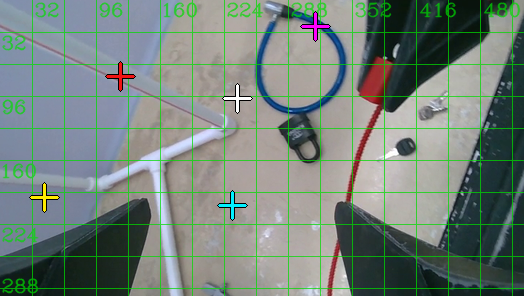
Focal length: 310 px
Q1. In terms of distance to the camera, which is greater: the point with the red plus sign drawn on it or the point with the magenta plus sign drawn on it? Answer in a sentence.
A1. the point with the magenta plus sign drawn on it

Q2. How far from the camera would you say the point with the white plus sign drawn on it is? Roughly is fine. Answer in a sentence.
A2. The camera is 657 mm from the point with the white plus sign drawn on it.

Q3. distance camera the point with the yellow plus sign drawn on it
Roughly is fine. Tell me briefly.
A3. Approximately 676 mm.

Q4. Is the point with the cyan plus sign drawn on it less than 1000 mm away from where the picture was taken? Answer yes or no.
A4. Yes.

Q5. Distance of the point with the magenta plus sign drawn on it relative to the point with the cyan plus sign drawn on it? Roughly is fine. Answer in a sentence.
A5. That's roughly 384 mm.

